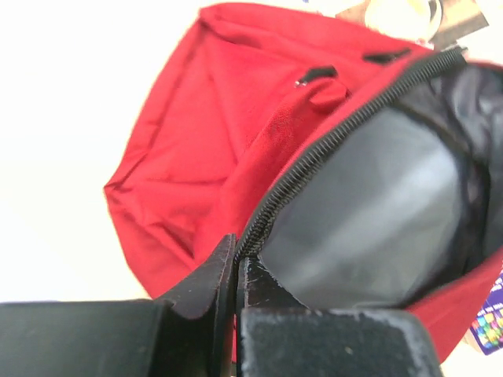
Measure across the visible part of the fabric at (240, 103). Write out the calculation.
Actual size: about 34.0 cm
Edges: (114, 223), (330, 18)
Size in the image = sqrt((330 - 114)^2 + (223 - 18)^2) = 298 px
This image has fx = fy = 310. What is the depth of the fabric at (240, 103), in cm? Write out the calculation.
Distance = focal length * actual size / size in the image = 310 * 34.0 / 298 = 35.4 cm
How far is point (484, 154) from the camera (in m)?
0.277
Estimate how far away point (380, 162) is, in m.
0.306
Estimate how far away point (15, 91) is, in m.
0.493
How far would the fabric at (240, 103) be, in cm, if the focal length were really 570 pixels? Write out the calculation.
Distance = focal length * actual size / size in the image = 570 * 34.0 / 298 = 65.0 cm
